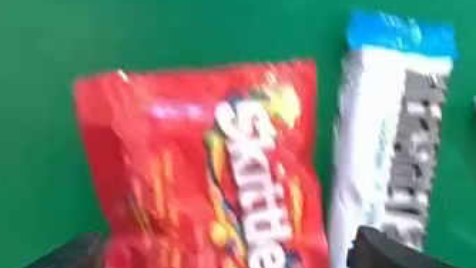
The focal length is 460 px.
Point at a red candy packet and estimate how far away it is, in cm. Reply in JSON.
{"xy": [201, 198], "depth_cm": 12.8}
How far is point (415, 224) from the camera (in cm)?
13.5
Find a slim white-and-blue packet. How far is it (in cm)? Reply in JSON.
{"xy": [394, 148], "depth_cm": 13.2}
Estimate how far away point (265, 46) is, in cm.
13.5
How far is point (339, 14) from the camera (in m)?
0.13
